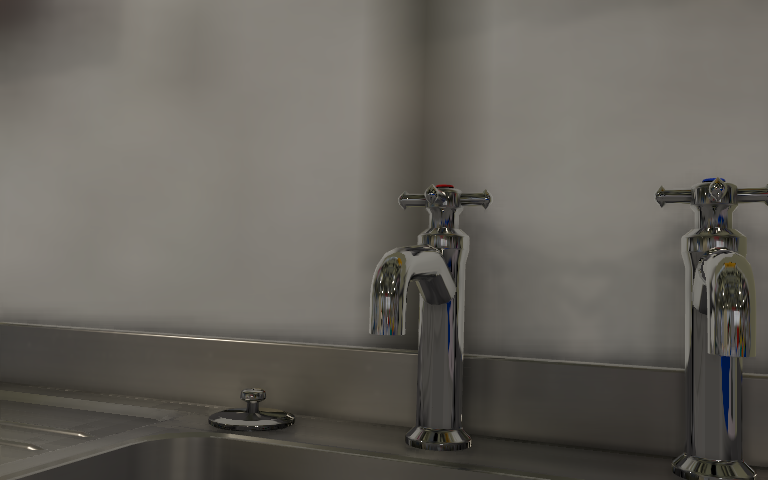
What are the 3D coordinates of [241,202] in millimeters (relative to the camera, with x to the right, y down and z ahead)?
(-132, -35, 637)

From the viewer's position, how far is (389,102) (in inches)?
23.20

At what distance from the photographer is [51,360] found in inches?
26.92

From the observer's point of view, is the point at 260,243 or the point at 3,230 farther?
the point at 3,230

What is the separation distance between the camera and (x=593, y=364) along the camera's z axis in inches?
19.64

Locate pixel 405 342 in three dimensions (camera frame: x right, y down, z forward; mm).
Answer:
(18, 85, 570)

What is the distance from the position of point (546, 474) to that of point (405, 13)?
15.17 inches

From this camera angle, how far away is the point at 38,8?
29.43 inches

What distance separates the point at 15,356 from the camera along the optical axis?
702 millimetres

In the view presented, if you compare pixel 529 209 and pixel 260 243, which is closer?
pixel 529 209

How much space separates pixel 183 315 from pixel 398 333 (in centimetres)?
32.6

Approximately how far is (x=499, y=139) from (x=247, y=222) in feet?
0.79

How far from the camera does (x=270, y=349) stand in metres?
0.59

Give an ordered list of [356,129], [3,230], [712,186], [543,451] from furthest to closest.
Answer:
[3,230] > [356,129] > [543,451] > [712,186]

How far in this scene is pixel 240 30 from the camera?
2.132ft

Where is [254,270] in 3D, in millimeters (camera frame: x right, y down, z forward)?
(-118, 28, 627)

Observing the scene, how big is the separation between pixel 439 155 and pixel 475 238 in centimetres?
7.6

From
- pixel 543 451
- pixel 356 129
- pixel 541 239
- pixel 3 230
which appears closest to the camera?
pixel 543 451

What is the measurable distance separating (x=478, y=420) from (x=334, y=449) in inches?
4.62

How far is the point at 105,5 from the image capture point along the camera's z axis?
713 mm

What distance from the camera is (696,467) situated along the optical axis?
0.42 m

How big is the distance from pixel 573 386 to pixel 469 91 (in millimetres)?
246

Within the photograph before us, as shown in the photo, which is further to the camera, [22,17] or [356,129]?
[22,17]
